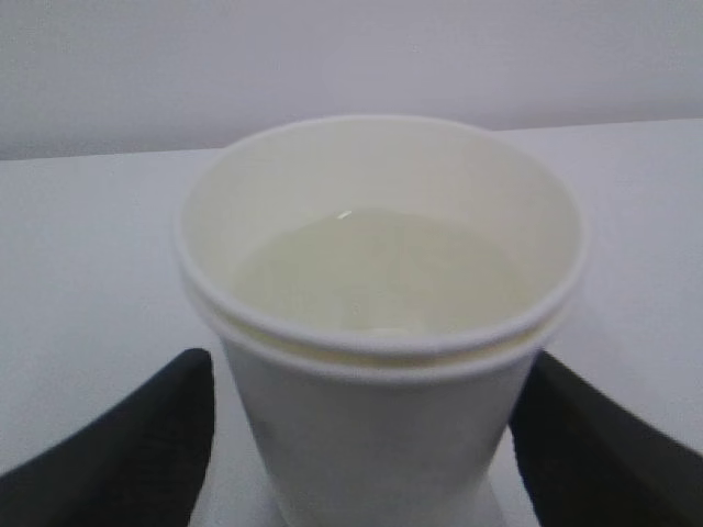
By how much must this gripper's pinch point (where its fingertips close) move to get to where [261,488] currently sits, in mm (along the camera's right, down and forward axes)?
(-25, 29, 17)

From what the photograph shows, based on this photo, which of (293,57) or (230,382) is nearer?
(230,382)

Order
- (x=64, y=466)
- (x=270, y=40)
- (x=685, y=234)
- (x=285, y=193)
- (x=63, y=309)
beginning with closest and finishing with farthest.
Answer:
(x=64, y=466), (x=285, y=193), (x=63, y=309), (x=685, y=234), (x=270, y=40)

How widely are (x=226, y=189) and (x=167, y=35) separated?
22.7 cm

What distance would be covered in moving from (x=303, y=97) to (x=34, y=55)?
14.8 centimetres

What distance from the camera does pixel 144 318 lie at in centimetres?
18.9

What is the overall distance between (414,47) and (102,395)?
24.8 centimetres

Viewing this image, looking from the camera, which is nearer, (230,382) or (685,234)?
(230,382)

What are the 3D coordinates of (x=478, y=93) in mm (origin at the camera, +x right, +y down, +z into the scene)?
(79, -95, 338)

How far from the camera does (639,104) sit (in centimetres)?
35.5

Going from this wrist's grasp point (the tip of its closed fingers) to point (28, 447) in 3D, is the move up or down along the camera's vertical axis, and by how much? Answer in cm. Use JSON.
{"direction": "down", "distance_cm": 2.3}

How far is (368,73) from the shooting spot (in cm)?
32.2

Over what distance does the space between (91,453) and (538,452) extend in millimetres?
77

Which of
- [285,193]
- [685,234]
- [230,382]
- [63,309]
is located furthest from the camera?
[685,234]

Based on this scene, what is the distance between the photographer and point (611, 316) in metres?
0.187

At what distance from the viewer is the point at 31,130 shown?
0.325 meters

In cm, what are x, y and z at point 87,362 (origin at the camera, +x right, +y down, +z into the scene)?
(-8.4, 3.7, 17.2)

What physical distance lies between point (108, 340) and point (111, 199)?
10.2 cm

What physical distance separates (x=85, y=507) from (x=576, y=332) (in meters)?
0.156

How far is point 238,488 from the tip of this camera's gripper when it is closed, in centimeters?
4.6

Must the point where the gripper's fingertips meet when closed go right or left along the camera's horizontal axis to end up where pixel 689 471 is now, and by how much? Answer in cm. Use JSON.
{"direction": "right", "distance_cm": 4.2}

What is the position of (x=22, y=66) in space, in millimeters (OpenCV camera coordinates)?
(-181, -99, 300)

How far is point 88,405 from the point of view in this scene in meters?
0.159

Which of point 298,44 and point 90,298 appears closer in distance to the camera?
point 90,298

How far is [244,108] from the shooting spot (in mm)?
328

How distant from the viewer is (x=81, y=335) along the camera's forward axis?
183mm

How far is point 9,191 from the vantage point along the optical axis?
10.54 inches
